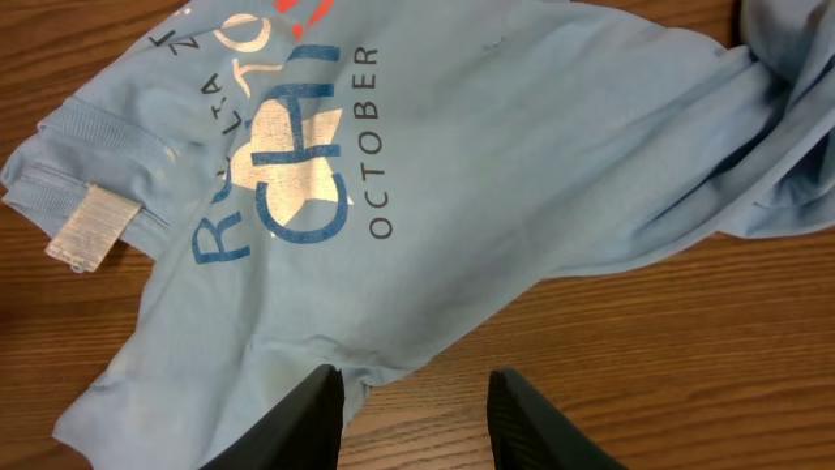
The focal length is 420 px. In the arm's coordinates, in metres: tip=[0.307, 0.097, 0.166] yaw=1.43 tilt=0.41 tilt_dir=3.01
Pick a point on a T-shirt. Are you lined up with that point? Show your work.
T-shirt: at (386, 157)
Where the gripper would land: (415, 284)
Error right in the image ≈ -0.018 m
Error up in the image ≈ 0.080 m
Image right, in the arm's axes = (cos(yaw), sin(yaw)) = (cos(1.43), sin(1.43)) = (0.140, 0.990)
Image up, in the arm's axes = (-sin(yaw), cos(yaw)) = (-0.990, 0.140)
Move = error right × image right + error up × image up = -0.018 × (0.140, 0.990) + 0.080 × (-0.990, 0.140) = (-0.082, -0.007) m
New position = tip + move = (0.307, 0.097) + (-0.082, -0.007) = (0.225, 0.090) m
Distance to move = √((-0.082)² + (-0.007)²) = 0.082 m
Lined up (within 0.02 m)? 0.082 ≥ 0.02, so no
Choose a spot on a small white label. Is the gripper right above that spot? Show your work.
Small white label: at (85, 239)
Where the gripper would land: (415, 284)
Error right in the image ≈ -0.194 m
Error up in the image ≈ 0.027 m
Image right, in the arm's axes = (cos(yaw), sin(yaw)) = (cos(1.43), sin(1.43)) = (0.140, 0.990)
Image up, in the arm's axes = (-sin(yaw), cos(yaw)) = (-0.990, 0.140)
Move = error right × image right + error up × image up = -0.194 × (0.140, 0.990) + 0.027 × (-0.990, 0.140) = (-0.054, -0.188) m
New position = tip + move = (0.307, 0.097) + (-0.054, -0.188) = (0.253, -0.091) m
Distance to move = √((-0.054)² + (-0.188)²) = 0.196 m
Lined up (within 0.02 m)? 0.196 ≥ 0.02, so no
